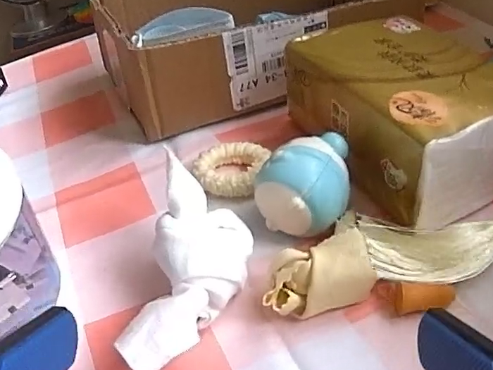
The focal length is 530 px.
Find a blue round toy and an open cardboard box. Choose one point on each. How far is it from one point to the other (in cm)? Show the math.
Blue round toy: pixel (303, 194), depth ≈ 24.0 cm
Open cardboard box: pixel (183, 67), depth ≈ 31.5 cm
Gap across the image ≈ 10.1 cm
Depth gap = 31.5 - 24.0 = 7.5 cm
Straight-line distance = sqrt(gap across the image^2 + depth gap^2) = sqrt(10.1^2 + 7.5^2) = 12.6 cm
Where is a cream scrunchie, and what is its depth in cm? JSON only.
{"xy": [229, 168], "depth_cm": 31.2}
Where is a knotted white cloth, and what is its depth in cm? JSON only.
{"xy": [197, 256], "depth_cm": 22.0}
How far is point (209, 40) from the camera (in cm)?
31.1
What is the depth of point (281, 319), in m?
0.23
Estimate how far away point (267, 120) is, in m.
0.35
